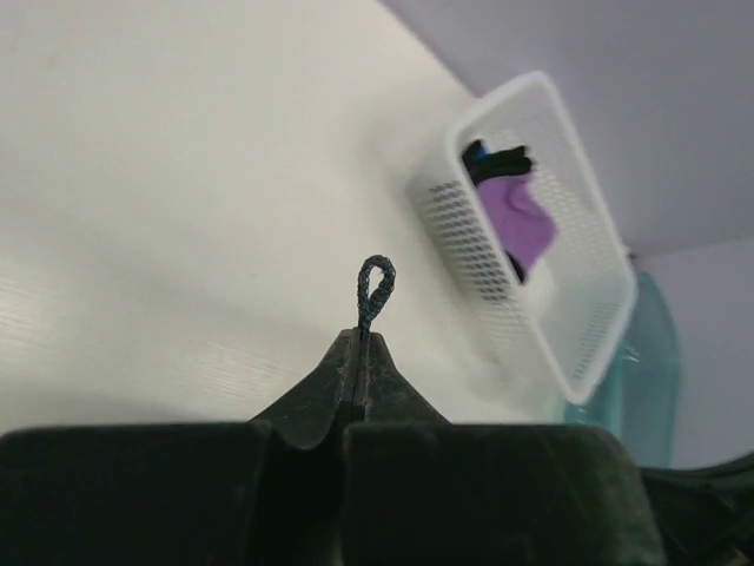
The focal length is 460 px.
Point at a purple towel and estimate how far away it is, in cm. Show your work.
Position in the image: (524, 229)
Edge pixels: (501, 177), (539, 257)
Size in the image = √((539 - 501)² + (257 - 177)²) = 89 px
Actual size ≈ 11.3 cm
Depth = focal length × actual size / size in the image = 460 × 11.3 / 89 = 58.4 cm
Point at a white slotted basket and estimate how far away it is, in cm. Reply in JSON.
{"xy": [556, 327], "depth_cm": 64.3}
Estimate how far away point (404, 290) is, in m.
0.505
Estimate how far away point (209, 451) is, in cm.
3.3
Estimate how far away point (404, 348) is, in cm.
49.4
